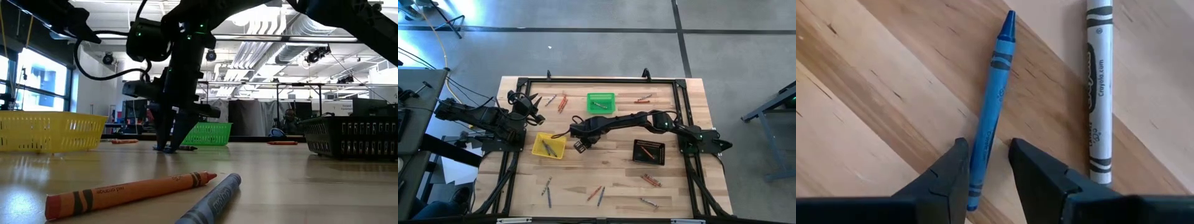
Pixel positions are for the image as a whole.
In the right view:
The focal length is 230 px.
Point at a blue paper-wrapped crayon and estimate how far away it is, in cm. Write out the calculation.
Location: (991, 103)
Endpoints: (967, 209), (1012, 10)
Size in the image = sqrt((1012 - 967)^2 + (209 - 10)^2) = 204 px
True size: about 8.6 cm
Depth = focal length * true size / size in the image = 230 * 8.6 / 204 = 9.7 cm
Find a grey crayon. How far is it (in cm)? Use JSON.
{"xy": [1098, 81], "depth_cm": 8.4}
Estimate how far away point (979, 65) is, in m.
0.091
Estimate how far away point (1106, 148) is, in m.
0.089
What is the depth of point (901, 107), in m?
0.100
